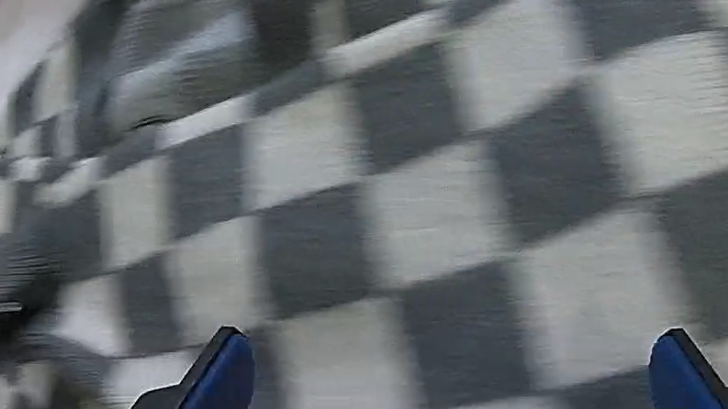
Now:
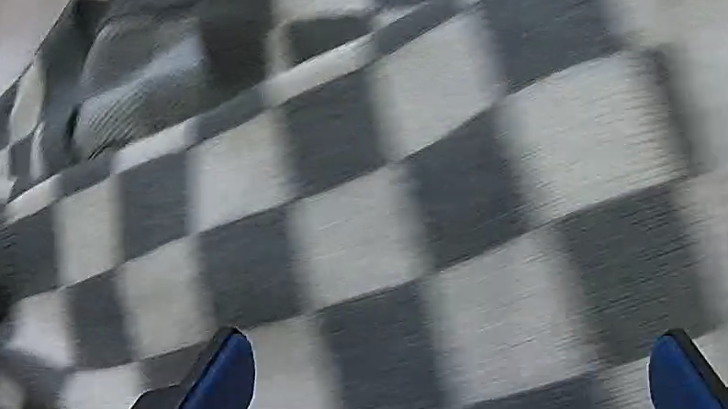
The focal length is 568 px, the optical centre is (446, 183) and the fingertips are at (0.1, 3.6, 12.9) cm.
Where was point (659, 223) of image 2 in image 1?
out of view
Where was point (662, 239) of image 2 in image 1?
out of view
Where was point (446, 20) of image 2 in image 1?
out of view
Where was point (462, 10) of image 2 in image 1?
out of view
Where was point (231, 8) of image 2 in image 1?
out of view
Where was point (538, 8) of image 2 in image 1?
out of view
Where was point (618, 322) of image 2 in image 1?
[705, 303]
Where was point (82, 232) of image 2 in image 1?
[128, 213]
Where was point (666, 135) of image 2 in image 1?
out of view
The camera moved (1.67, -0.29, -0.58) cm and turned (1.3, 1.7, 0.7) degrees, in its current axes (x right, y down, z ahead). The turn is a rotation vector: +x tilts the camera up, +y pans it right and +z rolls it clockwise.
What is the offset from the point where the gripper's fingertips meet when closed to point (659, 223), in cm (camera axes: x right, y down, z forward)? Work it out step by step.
Same point in image 1: out of view, so can't triangulate
Depth by eye ≈ 16.6 cm
Right of the camera ≈ 6.6 cm
Down from the camera ≈ 1.2 cm
Offset = (right, down, depth) − fingertips = (6.6, 1.2, 16.6) − (0.1, 3.6, 12.9) = (6.5, -2.4, 3.7) cm
If I closed now, would that point be between the fingertips? no
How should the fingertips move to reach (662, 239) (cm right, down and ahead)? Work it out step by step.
Same point in image 1: out of view, so can't triangulate
Depth by eye ≈ 16.5 cm
Right of the camera ≈ 6.6 cm
Down from the camera ≈ 1.7 cm
Offset = (right, down, depth) − fingertips = (6.6, 1.7, 16.5) − (0.1, 3.6, 12.9) = (6.5, -1.9, 3.6) cm
If I closed now, would that point be between the fingertips? no
